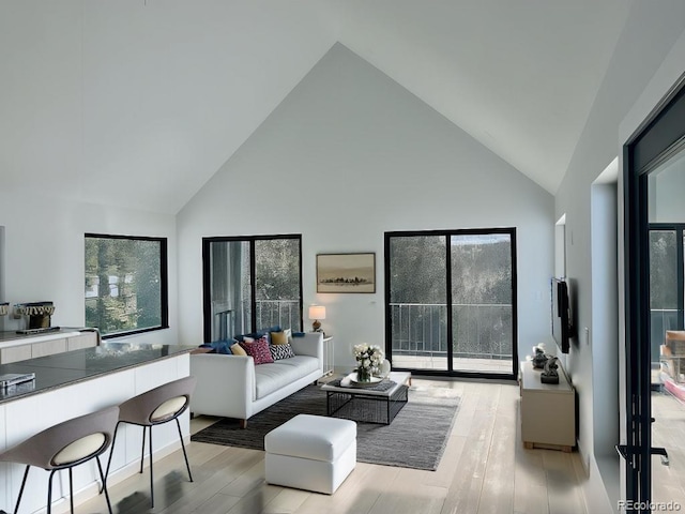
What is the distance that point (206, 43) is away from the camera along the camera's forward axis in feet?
17.8

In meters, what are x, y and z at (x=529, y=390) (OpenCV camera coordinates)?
(1.62, 1.16, 4.29)

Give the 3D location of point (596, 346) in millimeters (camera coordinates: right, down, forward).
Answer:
(1574, 553, 3066)

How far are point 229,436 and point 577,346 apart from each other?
10.6 ft

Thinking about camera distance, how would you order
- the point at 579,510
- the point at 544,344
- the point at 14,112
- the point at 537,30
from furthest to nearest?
the point at 544,344 > the point at 14,112 > the point at 579,510 > the point at 537,30

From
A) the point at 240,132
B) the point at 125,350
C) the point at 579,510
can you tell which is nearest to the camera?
the point at 579,510

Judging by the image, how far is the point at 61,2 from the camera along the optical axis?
406 cm

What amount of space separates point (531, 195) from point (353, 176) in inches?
98.9

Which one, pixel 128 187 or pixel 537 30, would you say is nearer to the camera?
pixel 537 30

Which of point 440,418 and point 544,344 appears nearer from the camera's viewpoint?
point 440,418

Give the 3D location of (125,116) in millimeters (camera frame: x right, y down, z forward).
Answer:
(-2498, -1622, 5707)

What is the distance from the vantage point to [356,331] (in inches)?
292

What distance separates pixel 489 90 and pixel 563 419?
2799 millimetres

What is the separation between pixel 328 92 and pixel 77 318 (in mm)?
4747

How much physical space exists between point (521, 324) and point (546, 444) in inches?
100

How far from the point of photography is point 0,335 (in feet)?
17.4

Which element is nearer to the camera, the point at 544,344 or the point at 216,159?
the point at 544,344

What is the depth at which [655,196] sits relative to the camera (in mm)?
1759

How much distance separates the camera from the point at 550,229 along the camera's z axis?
6.55 meters

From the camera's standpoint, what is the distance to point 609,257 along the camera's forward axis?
307 cm

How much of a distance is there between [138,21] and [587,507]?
543 cm

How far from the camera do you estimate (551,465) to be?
13.0ft

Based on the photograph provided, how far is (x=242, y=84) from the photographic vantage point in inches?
260
